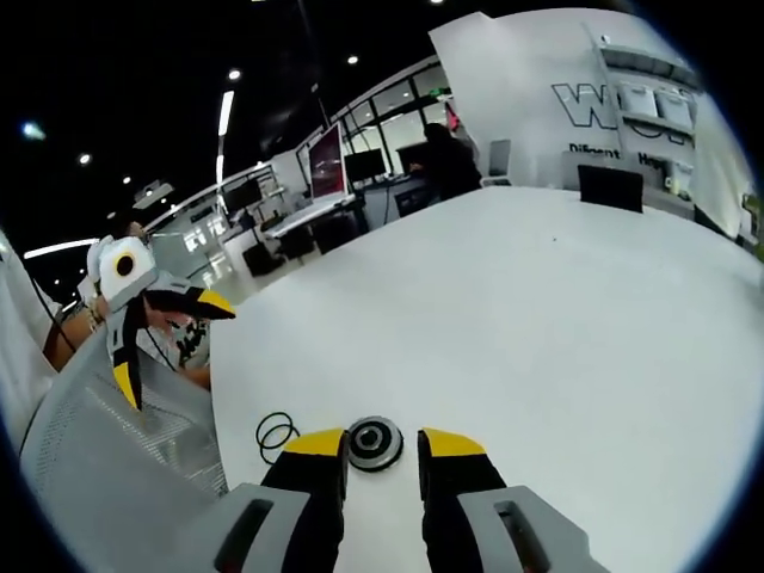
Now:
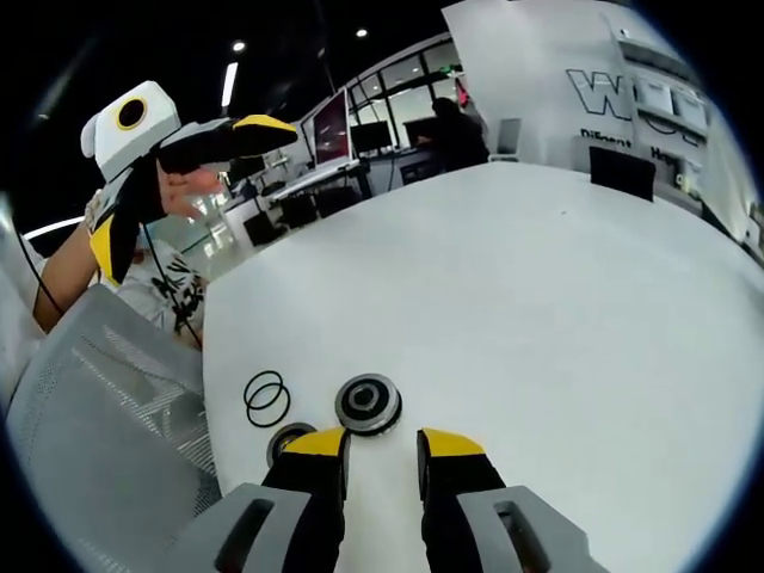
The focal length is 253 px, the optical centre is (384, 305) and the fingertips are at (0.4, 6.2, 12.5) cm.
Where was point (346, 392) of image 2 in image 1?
[353, 433]
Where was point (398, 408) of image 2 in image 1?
[400, 446]
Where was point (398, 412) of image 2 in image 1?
[400, 449]
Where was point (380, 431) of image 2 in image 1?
[385, 467]
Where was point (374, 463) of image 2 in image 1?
[379, 494]
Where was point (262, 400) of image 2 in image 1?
[273, 440]
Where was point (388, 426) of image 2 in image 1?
[392, 462]
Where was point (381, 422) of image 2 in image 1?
[385, 459]
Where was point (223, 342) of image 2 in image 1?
[231, 382]
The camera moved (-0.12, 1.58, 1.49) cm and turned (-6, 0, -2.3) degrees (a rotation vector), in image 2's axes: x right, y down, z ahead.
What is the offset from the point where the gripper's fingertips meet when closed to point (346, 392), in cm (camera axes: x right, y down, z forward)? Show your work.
Same point in image 1: (353, 433)
Lens distortion: small
Without the rotation = (353, 433) rotated by (6, 0, 2.3) degrees = (350, 400)
Disparity in y = 400 - 392 = 8 px, too small to triangulate
Depth by eye ≈ 15.8 cm
Right of the camera ≈ -2.5 cm
Down from the camera ≈ 5.7 cm
Offset = (right, down, depth) - fingertips = (-2.5, 5.7, 15.8) - (0.4, 6.2, 12.5) = (-2.9, -0.5, 3.3) cm
Would the fingertips close on that exact spot? no
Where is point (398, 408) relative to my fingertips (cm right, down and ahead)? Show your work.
Same point in image 1: (400, 446)
Lens distortion: too large to triangulate
Depth by eye ≈ 14.7 cm
Right of the camera ≈ 0.8 cm
Down from the camera ≈ 6.4 cm
Offset = (right, down, depth) - fingertips = (0.8, 6.4, 14.7) - (0.4, 6.2, 12.5) = (0.4, 0.2, 2.2) cm
Would the fingertips close on that exact spot? no
